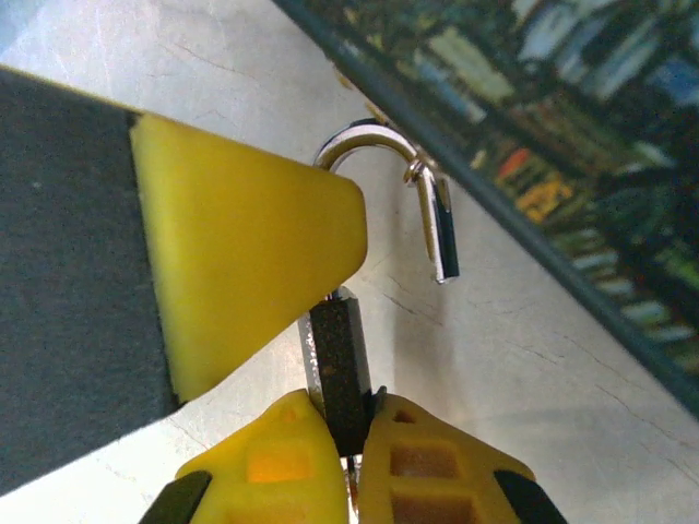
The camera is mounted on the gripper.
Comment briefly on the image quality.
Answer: Somewhat grainy, with uneven lighting
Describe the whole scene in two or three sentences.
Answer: A close-up view shows yellow gripper fingers holding a dark, narrow object above a pale, scratched surface. A shiny curved metal piece is behind them, and a dark block with a yellow end comes in from the left. At the upper right is part of a panel with a colourful, painterly picture on it.
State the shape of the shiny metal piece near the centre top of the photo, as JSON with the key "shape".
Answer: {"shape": "hook"}
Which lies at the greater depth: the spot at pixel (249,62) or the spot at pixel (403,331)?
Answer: the spot at pixel (249,62)
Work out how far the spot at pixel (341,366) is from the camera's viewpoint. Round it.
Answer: about 0.08 m
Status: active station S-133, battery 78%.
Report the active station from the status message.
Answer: S-133
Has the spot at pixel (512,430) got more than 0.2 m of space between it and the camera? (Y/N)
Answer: N
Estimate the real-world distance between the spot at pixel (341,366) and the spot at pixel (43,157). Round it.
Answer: about 0.06 m
